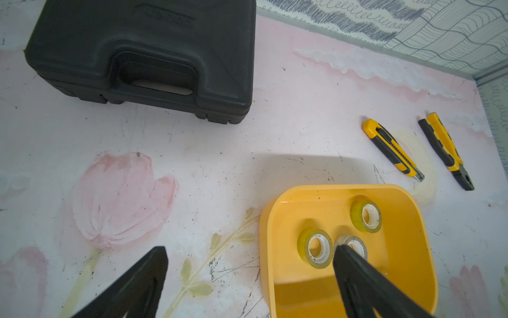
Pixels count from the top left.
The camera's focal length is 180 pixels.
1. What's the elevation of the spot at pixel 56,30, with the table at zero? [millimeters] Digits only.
65
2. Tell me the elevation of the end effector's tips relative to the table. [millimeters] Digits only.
157
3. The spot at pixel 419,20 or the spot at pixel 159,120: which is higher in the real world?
spot at pixel 419,20
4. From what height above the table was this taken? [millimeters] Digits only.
258
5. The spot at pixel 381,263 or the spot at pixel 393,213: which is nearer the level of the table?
spot at pixel 381,263
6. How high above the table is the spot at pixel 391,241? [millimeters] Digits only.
16
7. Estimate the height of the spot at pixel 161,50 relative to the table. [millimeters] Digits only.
64
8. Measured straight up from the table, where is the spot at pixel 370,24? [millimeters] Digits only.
21
